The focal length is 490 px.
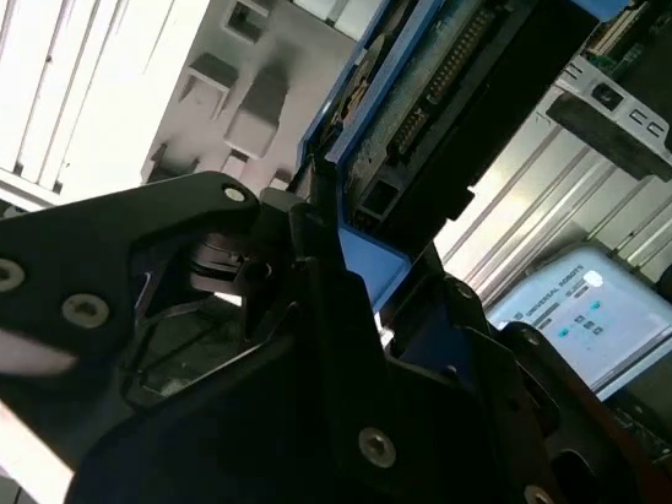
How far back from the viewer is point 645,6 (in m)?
0.39

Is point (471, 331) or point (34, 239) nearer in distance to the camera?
point (34, 239)

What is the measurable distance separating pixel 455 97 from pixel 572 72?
7.89 inches

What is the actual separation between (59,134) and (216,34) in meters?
0.19

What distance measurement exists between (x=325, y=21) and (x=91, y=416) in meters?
0.42

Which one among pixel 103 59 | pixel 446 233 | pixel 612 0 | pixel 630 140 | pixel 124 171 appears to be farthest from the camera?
pixel 446 233

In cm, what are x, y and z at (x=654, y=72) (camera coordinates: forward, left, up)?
(39.1, -26.0, 14.6)

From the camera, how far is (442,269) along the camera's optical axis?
0.14 m

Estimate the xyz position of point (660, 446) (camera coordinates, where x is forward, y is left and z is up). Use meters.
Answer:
(1.885, -1.252, -0.753)

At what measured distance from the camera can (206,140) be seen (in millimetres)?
466

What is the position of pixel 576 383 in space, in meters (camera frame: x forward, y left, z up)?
(0.112, -0.055, -0.030)

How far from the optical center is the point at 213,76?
0.41m

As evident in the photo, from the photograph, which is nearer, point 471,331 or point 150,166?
point 471,331

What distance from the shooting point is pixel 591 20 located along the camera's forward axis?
0.338 feet

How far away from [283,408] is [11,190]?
549 millimetres

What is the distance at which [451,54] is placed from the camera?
11.5cm

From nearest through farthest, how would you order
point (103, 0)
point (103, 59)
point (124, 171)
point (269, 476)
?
point (269, 476)
point (103, 0)
point (103, 59)
point (124, 171)

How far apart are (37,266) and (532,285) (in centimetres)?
52.9

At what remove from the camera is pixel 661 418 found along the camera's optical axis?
1932 millimetres

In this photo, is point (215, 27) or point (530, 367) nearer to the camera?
point (530, 367)

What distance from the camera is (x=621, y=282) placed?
1.751 feet

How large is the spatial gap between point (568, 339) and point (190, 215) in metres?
0.58

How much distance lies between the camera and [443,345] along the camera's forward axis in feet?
0.36
